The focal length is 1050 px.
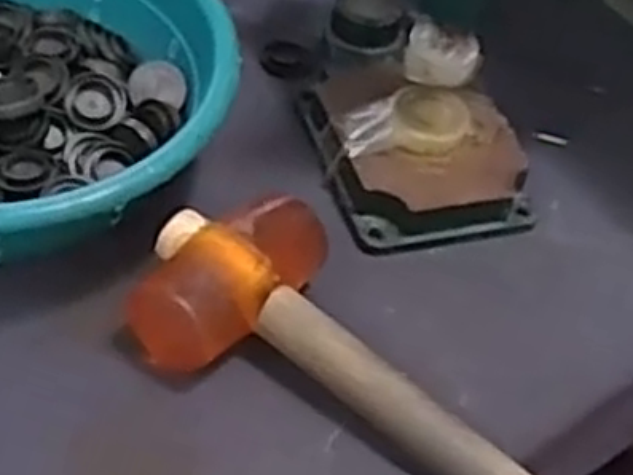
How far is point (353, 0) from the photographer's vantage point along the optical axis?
71.5 cm

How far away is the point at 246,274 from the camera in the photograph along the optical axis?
53.3 centimetres

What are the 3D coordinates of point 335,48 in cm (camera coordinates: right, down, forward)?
(1.3, -12.5, 72.3)

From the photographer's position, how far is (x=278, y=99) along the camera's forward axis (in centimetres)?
71.1

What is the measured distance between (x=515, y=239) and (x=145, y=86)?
0.782 feet

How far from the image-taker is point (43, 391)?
0.529m

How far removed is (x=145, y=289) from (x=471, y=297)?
18.9cm

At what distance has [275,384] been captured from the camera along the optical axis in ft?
1.787

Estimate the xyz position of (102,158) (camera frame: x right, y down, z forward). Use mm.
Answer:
(-117, -42, 585)

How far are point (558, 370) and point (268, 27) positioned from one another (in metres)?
0.328

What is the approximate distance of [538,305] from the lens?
0.604m

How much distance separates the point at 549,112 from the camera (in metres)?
0.740

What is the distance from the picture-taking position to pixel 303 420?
1.751 feet

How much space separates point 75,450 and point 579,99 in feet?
1.431

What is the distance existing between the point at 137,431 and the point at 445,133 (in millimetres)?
256

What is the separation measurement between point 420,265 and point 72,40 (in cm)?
25.1

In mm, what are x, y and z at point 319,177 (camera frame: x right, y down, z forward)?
(2, -36, 660)

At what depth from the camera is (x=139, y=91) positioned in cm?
61.8

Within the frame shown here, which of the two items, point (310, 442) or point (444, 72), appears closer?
point (310, 442)
